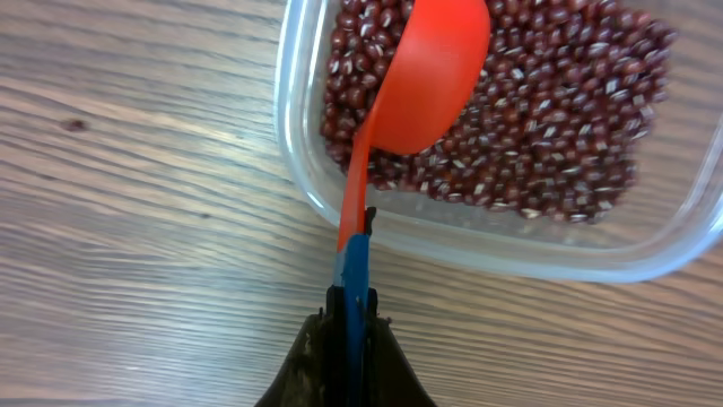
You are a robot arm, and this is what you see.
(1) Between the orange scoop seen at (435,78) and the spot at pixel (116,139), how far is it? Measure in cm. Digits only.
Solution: 15.2
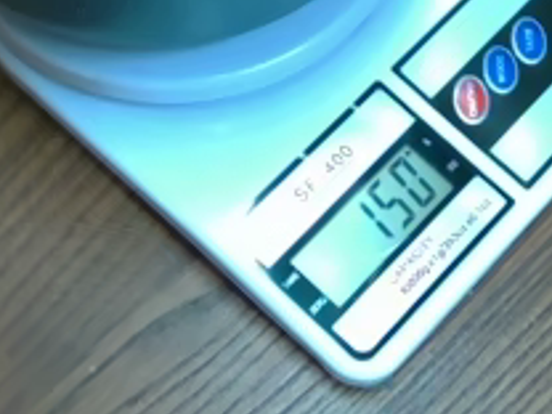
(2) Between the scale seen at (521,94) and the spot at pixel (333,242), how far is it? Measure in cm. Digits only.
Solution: 7.6
